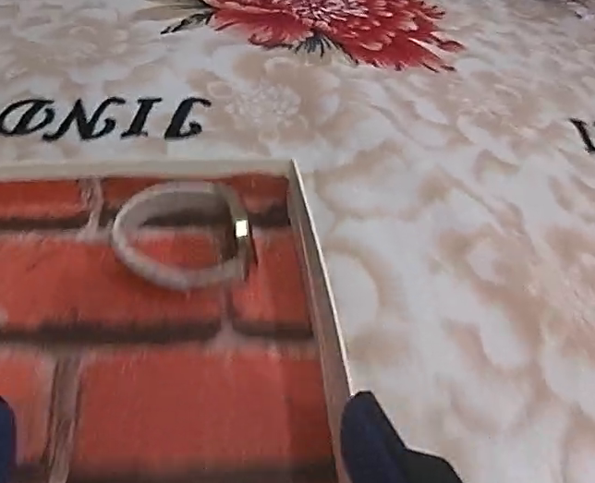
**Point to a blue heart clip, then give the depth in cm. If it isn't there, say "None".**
None

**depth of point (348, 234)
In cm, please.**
It's roughly 32.3 cm from the lens.

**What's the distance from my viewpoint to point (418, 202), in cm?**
Somewhere near 34.3 cm.

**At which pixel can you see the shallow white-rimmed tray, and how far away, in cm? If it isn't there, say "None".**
(324, 326), 26.3 cm

